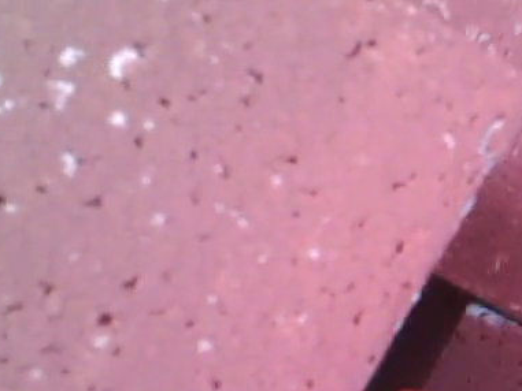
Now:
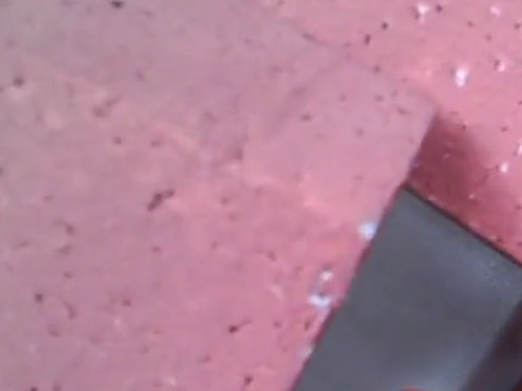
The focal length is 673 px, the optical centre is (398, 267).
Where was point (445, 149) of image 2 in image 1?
hidden
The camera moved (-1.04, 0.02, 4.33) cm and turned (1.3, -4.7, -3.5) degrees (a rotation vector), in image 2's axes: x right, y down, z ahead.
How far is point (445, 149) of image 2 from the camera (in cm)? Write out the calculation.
In image 1: hidden, so can't triangulate
Estimated depth ~ 12.5 cm
